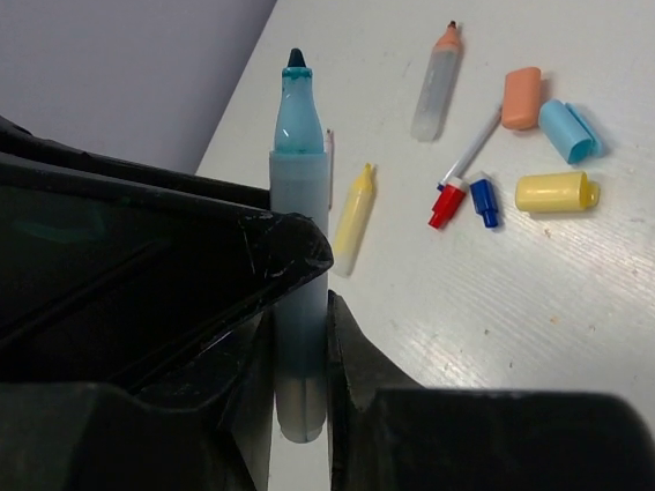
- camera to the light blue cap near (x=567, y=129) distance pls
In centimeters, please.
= 27.7
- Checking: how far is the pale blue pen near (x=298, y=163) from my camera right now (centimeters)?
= 10.5
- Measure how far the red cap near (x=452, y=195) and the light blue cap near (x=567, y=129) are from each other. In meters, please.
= 0.087
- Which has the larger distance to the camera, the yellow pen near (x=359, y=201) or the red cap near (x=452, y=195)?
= yellow pen
